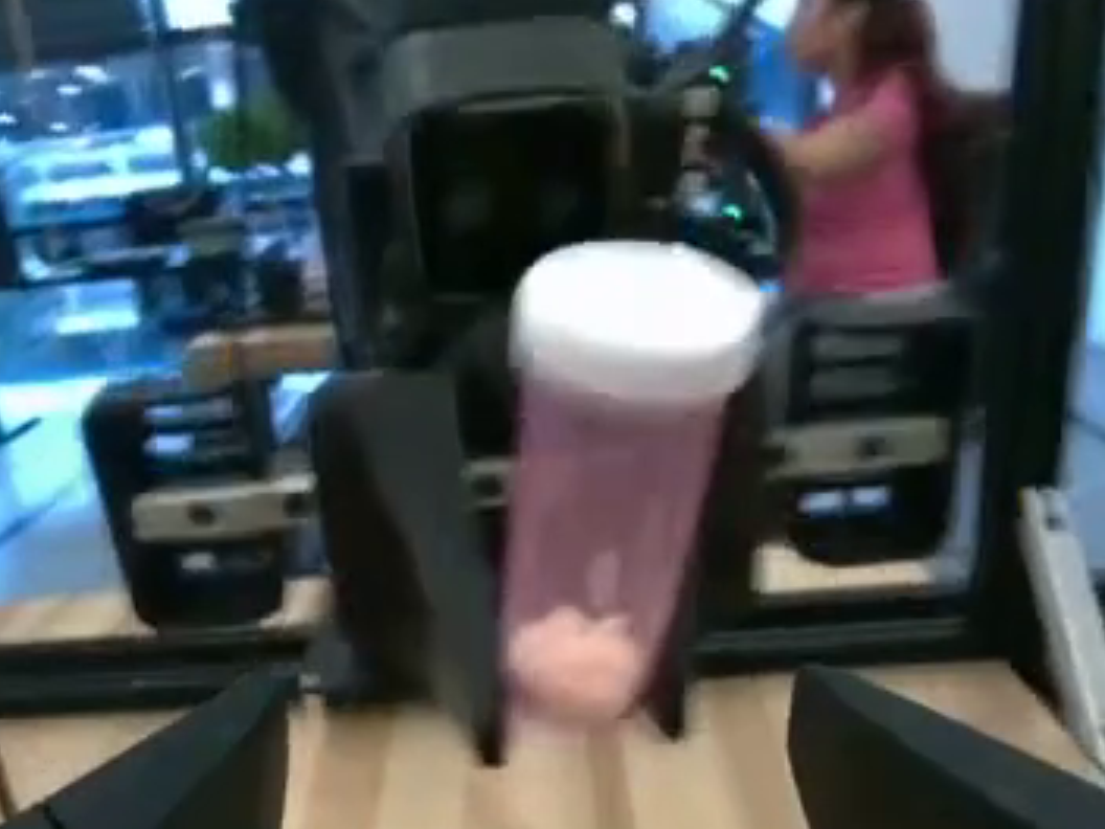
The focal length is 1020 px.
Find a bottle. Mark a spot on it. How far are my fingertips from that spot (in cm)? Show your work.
Where the fingertips would meet: pixel (537, 718), depth ≈ 11.0 cm
Bottle: pixel (616, 482), depth ≈ 11.8 cm
Forward = object depth − fingertip depth = 11.8 − 11.0 = 0.8 cm
Right of the fingertips ≈ 1.0 cm
Down from the fingertips ≈ -2.6 cm
Distance = √(forward² + right² + down²) = √(0.8² + 1.0² + (-2.6)²) = 2.9 cm
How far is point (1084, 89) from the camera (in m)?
0.491
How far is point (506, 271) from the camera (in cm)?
21.2
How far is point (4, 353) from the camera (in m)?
4.307
